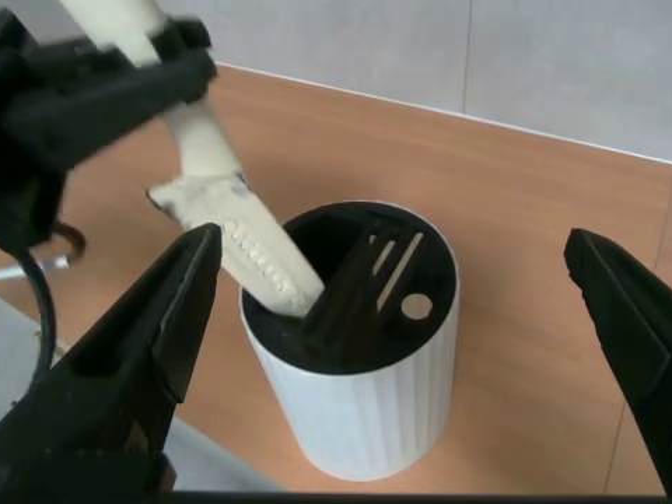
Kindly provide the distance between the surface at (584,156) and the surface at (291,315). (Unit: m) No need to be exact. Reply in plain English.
Approximately 0.54m.
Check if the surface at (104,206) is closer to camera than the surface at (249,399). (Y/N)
N
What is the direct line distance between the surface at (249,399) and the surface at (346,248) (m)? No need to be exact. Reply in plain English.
~0.24m
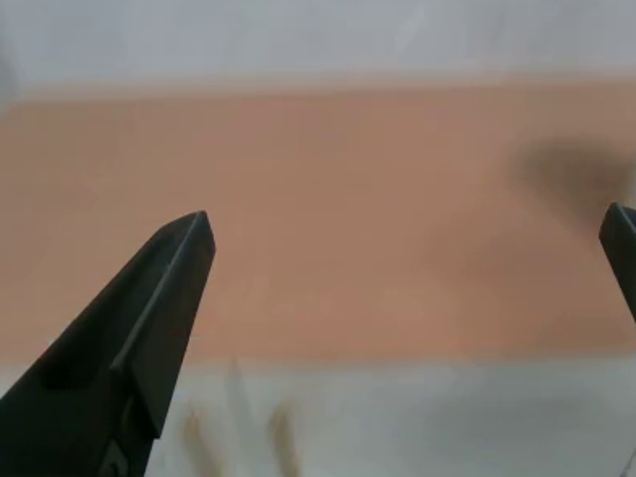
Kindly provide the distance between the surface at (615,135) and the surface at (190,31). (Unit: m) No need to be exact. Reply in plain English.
Approximately 0.66m.
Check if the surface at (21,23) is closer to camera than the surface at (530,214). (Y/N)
N
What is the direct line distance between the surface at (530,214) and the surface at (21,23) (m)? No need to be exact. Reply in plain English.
~0.83m
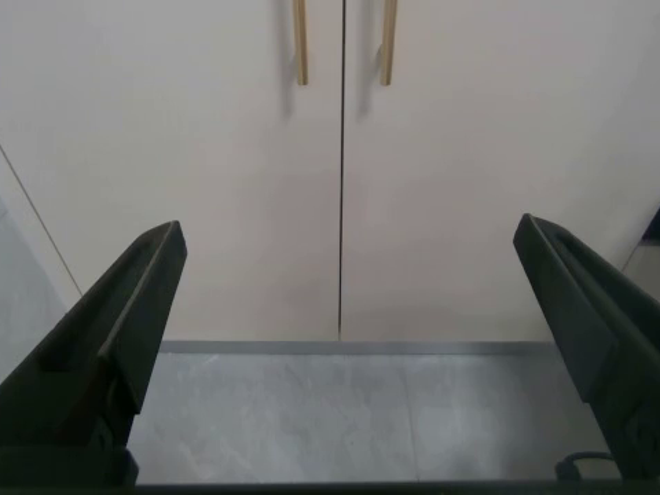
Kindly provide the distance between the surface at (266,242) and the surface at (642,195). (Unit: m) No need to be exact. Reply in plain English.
Approximately 0.50m.
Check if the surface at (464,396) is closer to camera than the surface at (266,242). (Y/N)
N
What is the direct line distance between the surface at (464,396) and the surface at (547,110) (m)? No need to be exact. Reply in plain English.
~0.55m
